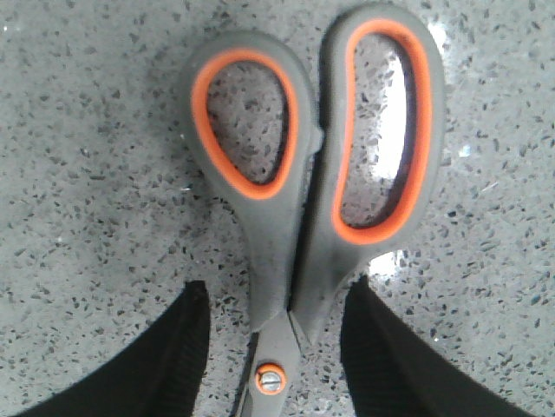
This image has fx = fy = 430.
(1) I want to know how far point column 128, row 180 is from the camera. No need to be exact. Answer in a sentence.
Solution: It's about 14 centimetres away.
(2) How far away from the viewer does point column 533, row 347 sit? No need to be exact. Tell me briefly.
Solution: Looks like 15 centimetres.
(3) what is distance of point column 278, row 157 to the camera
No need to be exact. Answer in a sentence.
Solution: I'd estimate 14 centimetres.
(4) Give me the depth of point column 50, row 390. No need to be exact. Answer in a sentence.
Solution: The depth is 16 centimetres.
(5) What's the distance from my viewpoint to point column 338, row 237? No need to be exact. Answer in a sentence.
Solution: It's about 13 centimetres away.
